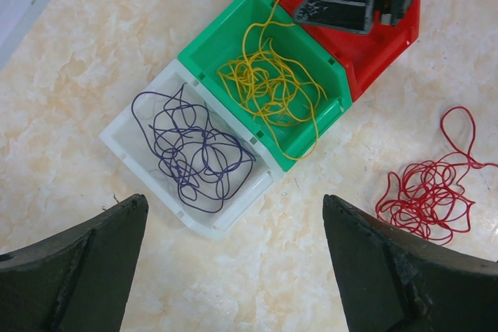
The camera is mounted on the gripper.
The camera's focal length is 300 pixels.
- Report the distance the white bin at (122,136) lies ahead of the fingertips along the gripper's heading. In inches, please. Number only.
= 6.7
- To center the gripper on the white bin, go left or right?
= left
